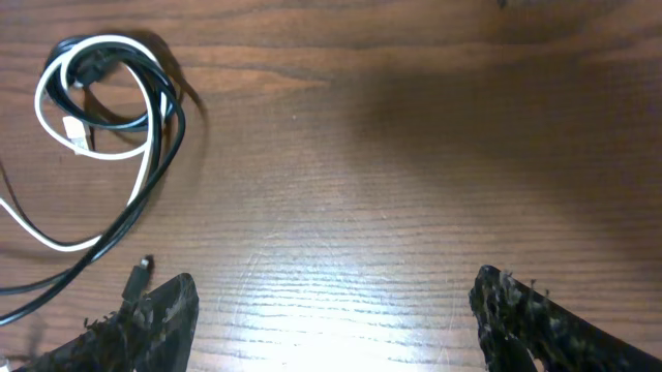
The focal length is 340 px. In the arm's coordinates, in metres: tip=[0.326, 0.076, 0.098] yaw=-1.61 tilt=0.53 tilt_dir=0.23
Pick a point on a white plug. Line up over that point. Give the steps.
White plug: pixel (77, 129)
Spot straight below the gripper: (356, 257)
Offset right in the image ≈ -0.189 m
Offset up in the image ≈ 0.083 m
Image right, in the arm's axes = (cos(yaw), sin(yaw)) = (cos(-1.61), sin(-1.61)) = (-0.039, -0.999)
Image up, in the arm's axes = (-sin(yaw), cos(yaw)) = (0.999, -0.039)
Move = offset right * image right + offset up * image up = -0.189 * (-0.039, -0.999) + 0.083 * (0.999, -0.039) = (0.090, 0.186) m
Target = tip + move = (0.326, 0.076) + (0.090, 0.186) = (0.416, 0.262) m
Length of the move = sqrt(0.090^2 + 0.186^2) = 0.207 m
Lined up to begin with (within 0.02 m)? 0.207 >= 0.02, so no
